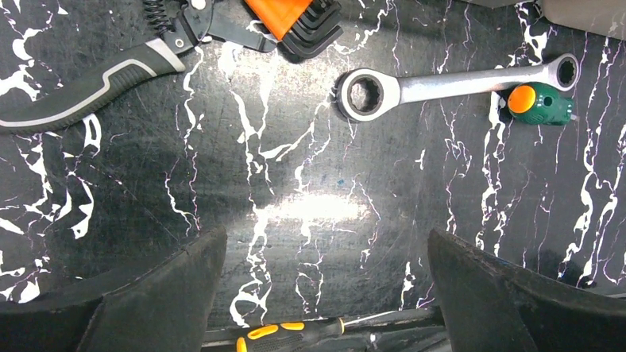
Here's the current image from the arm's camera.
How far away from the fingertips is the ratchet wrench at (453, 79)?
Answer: 18.7 cm
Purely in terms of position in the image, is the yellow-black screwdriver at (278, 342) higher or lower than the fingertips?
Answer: lower
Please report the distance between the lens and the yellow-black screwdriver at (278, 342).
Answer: 24.8 cm
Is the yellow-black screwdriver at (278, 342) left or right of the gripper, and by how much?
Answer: 3.6 cm to the left
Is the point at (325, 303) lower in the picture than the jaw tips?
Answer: yes
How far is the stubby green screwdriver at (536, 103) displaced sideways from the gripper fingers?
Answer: 16.3 cm to the right
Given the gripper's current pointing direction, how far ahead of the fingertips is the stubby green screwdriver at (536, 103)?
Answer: 14.2 cm
